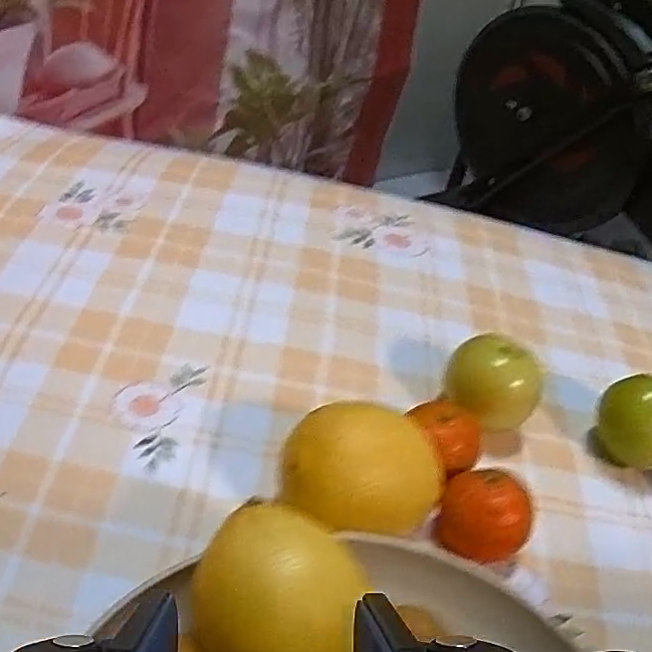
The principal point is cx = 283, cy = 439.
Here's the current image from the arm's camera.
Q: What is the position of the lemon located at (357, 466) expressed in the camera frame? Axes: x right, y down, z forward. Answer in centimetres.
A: (3.4, 1.1, 26.1)
